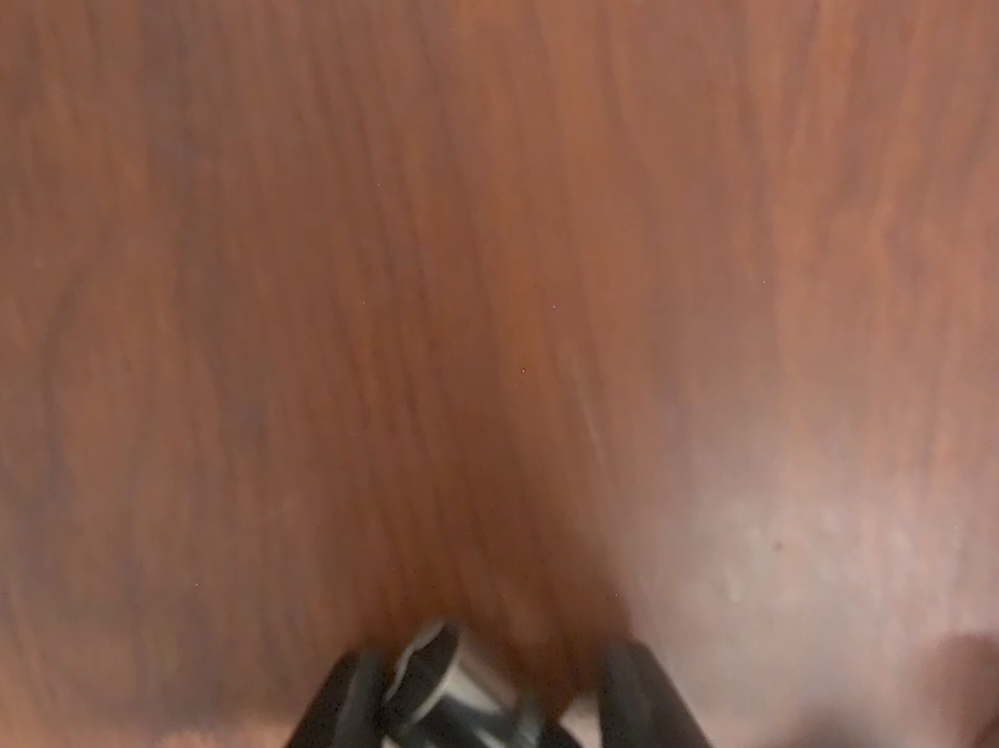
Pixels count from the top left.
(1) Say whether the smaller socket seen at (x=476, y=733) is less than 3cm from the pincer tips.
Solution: Yes.
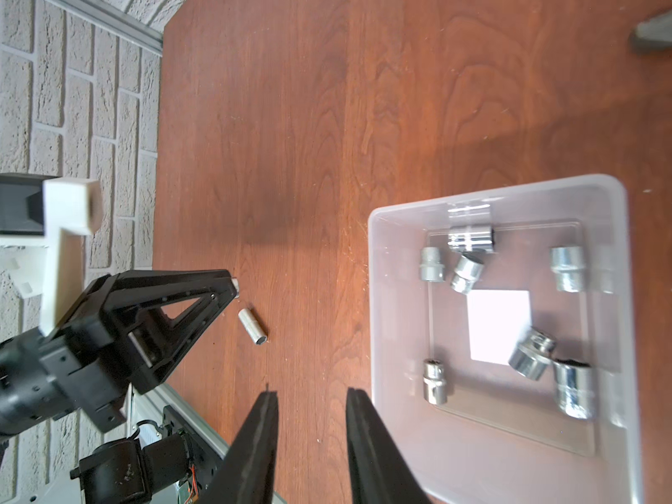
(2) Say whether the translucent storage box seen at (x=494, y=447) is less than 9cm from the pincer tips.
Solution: No.
